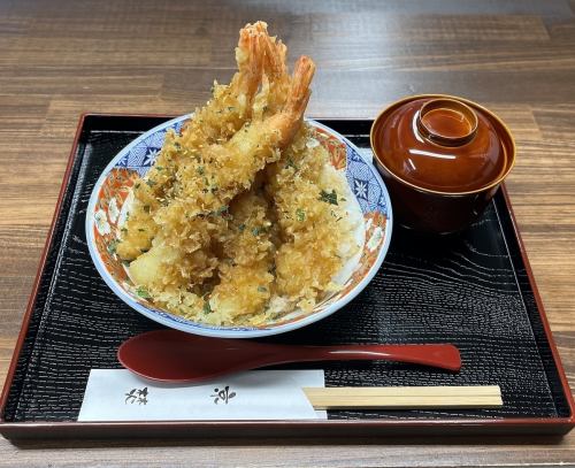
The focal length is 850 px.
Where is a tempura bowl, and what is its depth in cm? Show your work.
Position in the image: (144, 161)
Opposite edges: (86, 228), (390, 232)
Apparent size = √((390 − 86)² + (232 − 228)²) = 304 px
True size ≈ 19.9 cm
Depth = focal length × true size / apparent size = 850 × 19.9 / 304 = 55.6 cm
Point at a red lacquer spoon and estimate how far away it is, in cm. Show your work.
Position in the image: (253, 355)
Opposite edges: (117, 355), (458, 355)
Apparent size = 458 − 117 = 341 px
True size ≈ 20.9 cm
Depth = focal length × true size / apparent size = 850 × 20.9 / 341 = 52.1 cm
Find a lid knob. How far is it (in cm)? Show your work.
Position in the image: (446, 122)
Opposite edges: (416, 117), (476, 127)
Apparent size = √((476 − 416)² + (127 − 117)²) = 61 px
True size ≈ 4.0 cm
Depth = focal length × true size / apparent size = 850 × 4.0 / 61 = 55.7 cm
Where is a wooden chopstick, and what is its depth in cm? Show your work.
Position in the image: (404, 397)
Opposite edges: (307, 397), (500, 397)
Apparent size = 500 − 307 = 193 px
True size ≈ 11.6 cm
Depth = focal length × true size / apparent size = 850 × 11.6 / 193 = 51.1 cm
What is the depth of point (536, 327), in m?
0.550
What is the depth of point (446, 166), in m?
0.549
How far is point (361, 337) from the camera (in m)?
0.540
